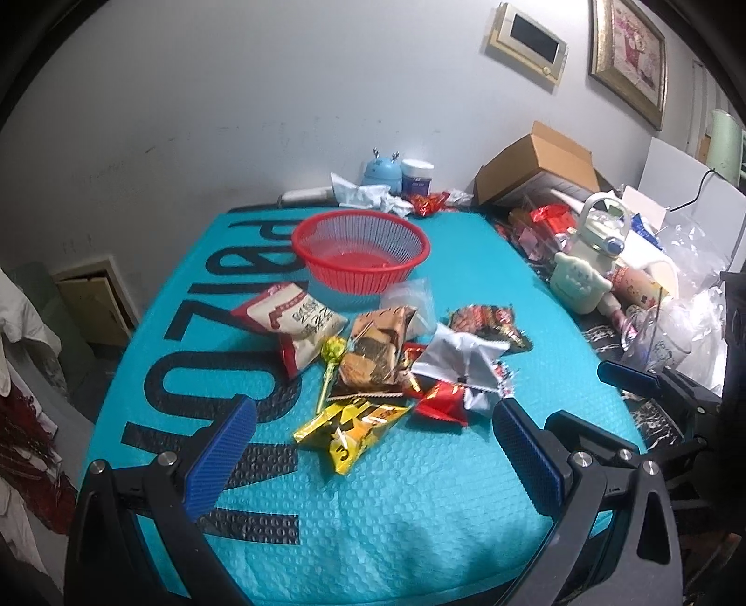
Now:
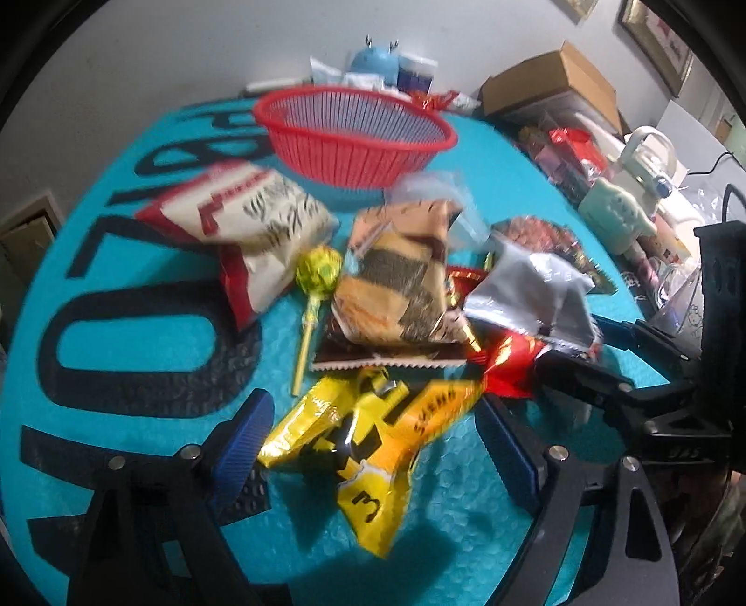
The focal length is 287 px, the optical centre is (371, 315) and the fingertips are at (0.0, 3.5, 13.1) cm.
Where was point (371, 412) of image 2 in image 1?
[350, 412]
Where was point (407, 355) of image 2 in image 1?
[374, 391]
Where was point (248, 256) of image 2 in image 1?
[295, 341]
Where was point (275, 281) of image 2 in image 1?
[309, 354]
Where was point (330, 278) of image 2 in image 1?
[339, 353]
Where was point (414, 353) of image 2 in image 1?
[377, 390]
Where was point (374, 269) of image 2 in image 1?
[361, 348]
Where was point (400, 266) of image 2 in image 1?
[374, 347]
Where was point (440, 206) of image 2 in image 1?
[400, 311]
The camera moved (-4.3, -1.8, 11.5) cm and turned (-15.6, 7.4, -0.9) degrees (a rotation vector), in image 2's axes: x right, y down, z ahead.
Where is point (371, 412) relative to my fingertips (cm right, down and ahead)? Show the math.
Match in image 1: (350, 412)
Lens distortion: small
Corrected for the turn = (350, 412) rotated by (15.6, -7.4, 0.9) degrees = (313, 331)
Shift in y = 331 − 412 = -81 px
Pixels from centre = 331 − 315 = 16 px
Depth = (focal length × move down − pixels from centre × move ahead) / shift = (287 × (-1.8) − 16 × 11.5) / (-81) = (-516.6 − 184) / (-81) = -700.6 / (-81) = 8.6 cm
Right of the camera ≈ 0.0 cm
Down from the camera ≈ 3.1 cm
From the fingertips = (right, down, depth) − fingertips = (0.0, 3.1, 8.6) − (0.0, 3.5, 13.1) = (0.0, -0.4, -4.5) cm
Is that point where the fingertips would close? maybe
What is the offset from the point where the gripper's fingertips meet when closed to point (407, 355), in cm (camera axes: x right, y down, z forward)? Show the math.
Match in image 1: (374, 391)
Lens distortion: small
Corrected for the turn = (374, 391) rotated by (15.6, -7.4, 0.9) degrees = (337, 311)
Shift in x = 337 − 407 = -70 px
Pixels from centre = 337 − 371 = -34 px
Depth = (focal length × move right − pixels from centre × move ahead) / shift = (287 × (-4.3) − (-34) × 11.5) / (-70) = (-1234.1 − (-391)) / (-70) = -843.1 / (-70) = 12.0 cm
Right of the camera = (x − centre x) × depth / focal length = (407 − 371) × 12.0 / 287 = 1.5 cm
Down from the camera = (y − centre y) × depth / focal length = (355 − 315) × 12.0 / 287 = 1.7 cm
From the fingertips = (right, down, depth) − fingertips = (1.5, 1.7, 12.0) − (0.0, 3.5, 13.1) = (1.5, -1.8, -1.1) cm
Is that point where the fingertips would close? no
